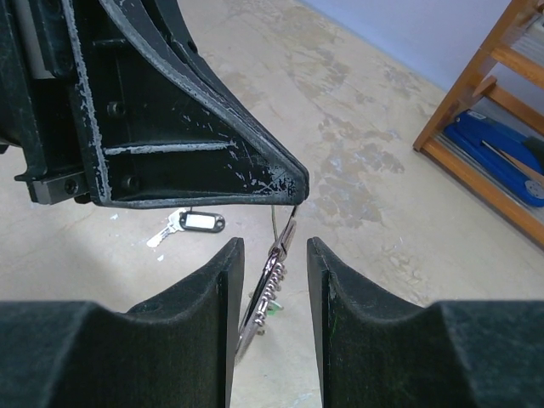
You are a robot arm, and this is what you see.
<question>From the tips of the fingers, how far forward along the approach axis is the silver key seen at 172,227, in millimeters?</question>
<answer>Roughly 126 mm ahead of the tips.</answer>
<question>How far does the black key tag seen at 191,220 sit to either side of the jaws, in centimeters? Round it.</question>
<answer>Close to 9 cm left.</answer>
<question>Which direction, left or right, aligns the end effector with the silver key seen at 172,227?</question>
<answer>Left, I think.</answer>
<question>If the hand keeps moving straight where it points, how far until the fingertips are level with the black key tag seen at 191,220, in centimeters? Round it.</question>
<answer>Around 13 cm forward.</answer>
